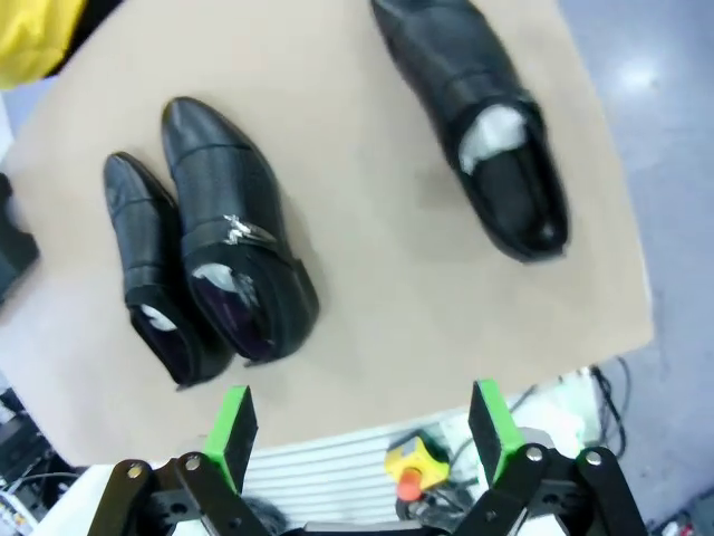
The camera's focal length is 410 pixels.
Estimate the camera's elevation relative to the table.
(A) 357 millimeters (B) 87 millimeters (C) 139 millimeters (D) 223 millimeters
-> A
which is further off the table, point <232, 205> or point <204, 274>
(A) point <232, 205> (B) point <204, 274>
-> B
